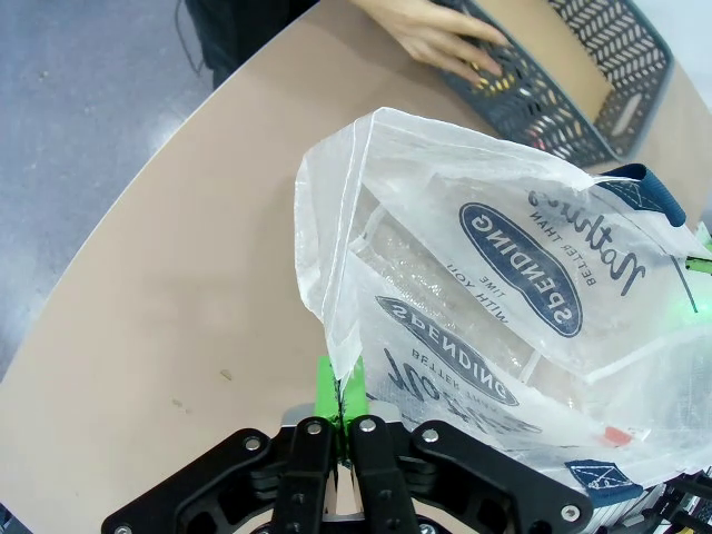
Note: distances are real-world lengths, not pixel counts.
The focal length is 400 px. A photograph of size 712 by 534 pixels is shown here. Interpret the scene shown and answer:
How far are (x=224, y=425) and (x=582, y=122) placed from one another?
0.441 meters

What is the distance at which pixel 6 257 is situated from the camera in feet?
3.524

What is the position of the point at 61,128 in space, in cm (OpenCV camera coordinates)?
(-104.0, -51.0, 109.6)

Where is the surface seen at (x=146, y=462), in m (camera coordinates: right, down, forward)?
(-0.217, 0.196, 0.347)

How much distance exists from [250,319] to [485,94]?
12.47 inches

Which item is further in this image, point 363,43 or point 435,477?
point 363,43

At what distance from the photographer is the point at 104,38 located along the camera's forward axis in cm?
110.8

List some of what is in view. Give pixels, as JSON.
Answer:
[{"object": "navy oval logo", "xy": [522, 268]}]

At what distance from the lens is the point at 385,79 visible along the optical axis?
37.6cm

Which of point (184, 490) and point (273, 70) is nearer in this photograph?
point (184, 490)

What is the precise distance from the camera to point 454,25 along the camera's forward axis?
28.9 centimetres

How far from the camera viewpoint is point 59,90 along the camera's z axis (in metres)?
1.086

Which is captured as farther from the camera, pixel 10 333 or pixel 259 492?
pixel 10 333

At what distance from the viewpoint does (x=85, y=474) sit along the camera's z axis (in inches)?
13.17

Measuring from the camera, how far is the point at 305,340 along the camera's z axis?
37.1cm

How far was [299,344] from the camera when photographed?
14.59 inches

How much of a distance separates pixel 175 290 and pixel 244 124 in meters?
0.169

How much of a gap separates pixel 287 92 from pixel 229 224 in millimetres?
138
